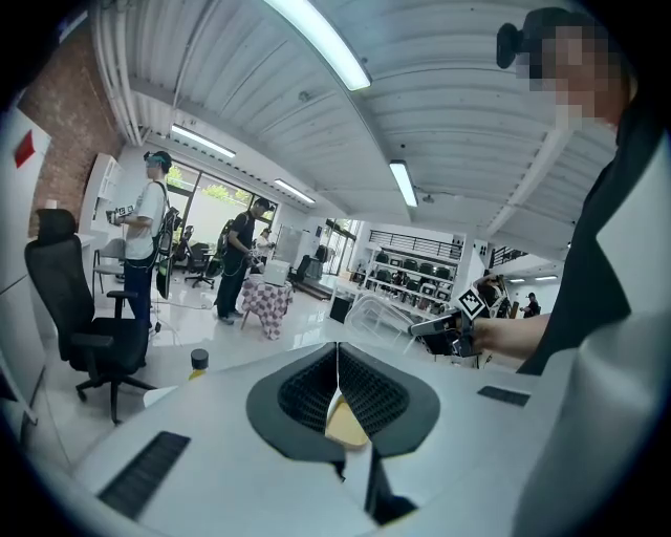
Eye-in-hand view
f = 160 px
Compute the depth of the spot at (421, 265) in camera coordinates.
A: 11.4 feet B: 48.2 feet C: 23.5 feet D: 5.6 feet
A: 11.4 feet
please estimate depth for the spot at (225, 171)
A: 11.3 feet B: 32.7 feet C: 6.6 feet D: 19.2 feet
A: 11.3 feet
Judge whether the spot at (276, 318) lies more than 3 feet away from the camera.
A: Yes B: No
A: Yes
Are the camera and the spot at (218, 321) separated by more than 4.8 feet?
A: No B: Yes
B: Yes
What's farther from the viewpoint: the spot at (321, 143) or the spot at (387, 130)?
A: the spot at (321, 143) B: the spot at (387, 130)
A: the spot at (321, 143)
How far is the spot at (212, 138) from me, looking through this camera?
A: 4.8 feet B: 7.3 feet C: 3.2 feet D: 2.1 feet
B: 7.3 feet
